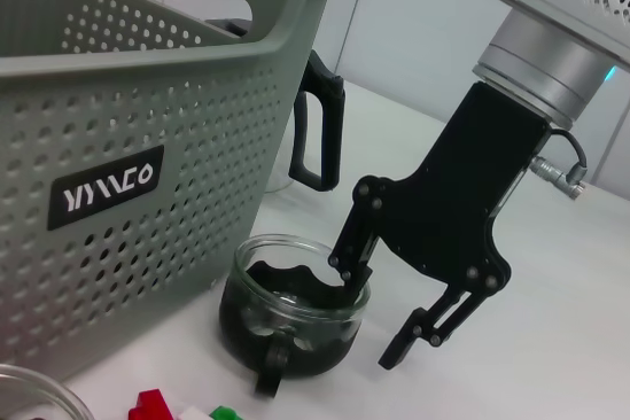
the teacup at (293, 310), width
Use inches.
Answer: 2.8 in
